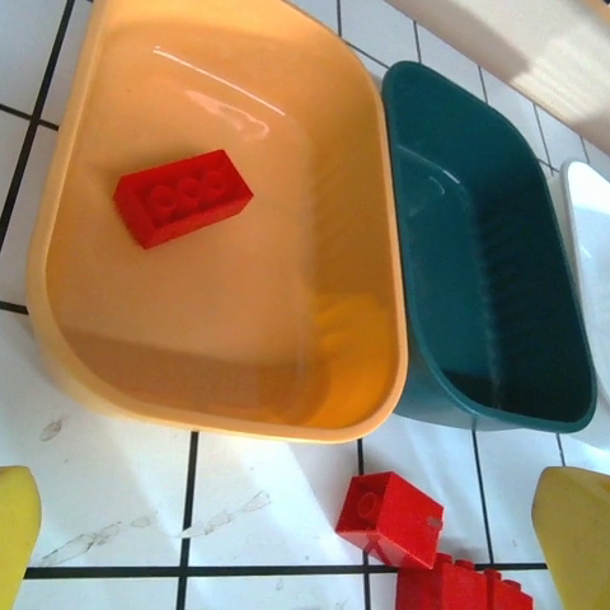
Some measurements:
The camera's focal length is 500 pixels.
Prompt: If grasping right here misses the red lego at (165,202), was the gripper too far to the left or right in the camera view?
A. right
B. left
Response: A.

Prompt: If the red lego at (165,202) switched sides relative to the gripper, would it end up on the camera's right?
A. yes
B. no
Response: A.

